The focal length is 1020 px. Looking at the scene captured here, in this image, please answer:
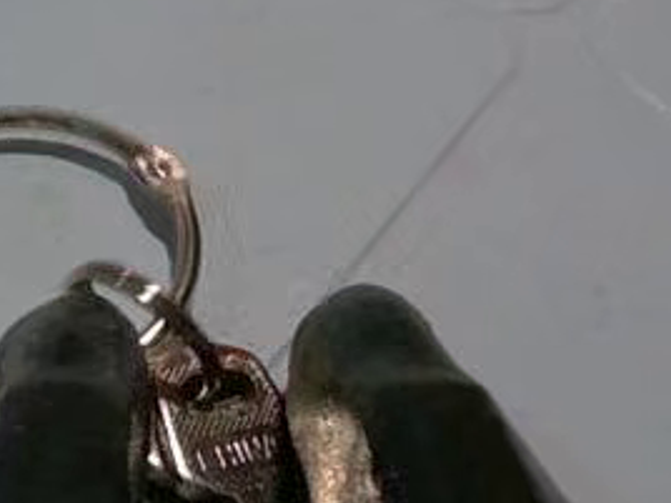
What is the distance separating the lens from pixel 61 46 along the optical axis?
0.14m

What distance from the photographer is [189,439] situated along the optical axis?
10.8cm

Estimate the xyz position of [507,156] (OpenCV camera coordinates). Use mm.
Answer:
(23, -13, 147)

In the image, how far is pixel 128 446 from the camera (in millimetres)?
79

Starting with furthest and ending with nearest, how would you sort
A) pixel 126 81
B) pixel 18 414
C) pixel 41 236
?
pixel 126 81 → pixel 41 236 → pixel 18 414

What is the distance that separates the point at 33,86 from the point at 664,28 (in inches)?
4.00

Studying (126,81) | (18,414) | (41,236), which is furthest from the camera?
(126,81)

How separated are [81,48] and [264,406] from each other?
6.2cm

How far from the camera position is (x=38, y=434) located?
0.256ft

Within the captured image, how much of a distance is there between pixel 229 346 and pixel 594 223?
5.4 centimetres

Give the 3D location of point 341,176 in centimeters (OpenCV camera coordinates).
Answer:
(0.0, -1.0, 13.7)

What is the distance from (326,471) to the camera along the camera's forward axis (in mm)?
89

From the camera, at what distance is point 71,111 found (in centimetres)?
13.4

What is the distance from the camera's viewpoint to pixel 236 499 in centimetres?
10.5

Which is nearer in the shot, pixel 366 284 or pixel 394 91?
pixel 366 284

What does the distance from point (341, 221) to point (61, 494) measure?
0.225ft

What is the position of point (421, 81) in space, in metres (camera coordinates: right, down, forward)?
(0.012, -0.025, 0.154)

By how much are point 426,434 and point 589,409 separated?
50 millimetres

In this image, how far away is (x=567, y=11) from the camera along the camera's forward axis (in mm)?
172

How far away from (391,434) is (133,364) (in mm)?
31

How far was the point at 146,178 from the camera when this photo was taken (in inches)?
5.01

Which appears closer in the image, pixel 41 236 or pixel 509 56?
pixel 41 236

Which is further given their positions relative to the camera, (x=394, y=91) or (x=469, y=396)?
(x=394, y=91)
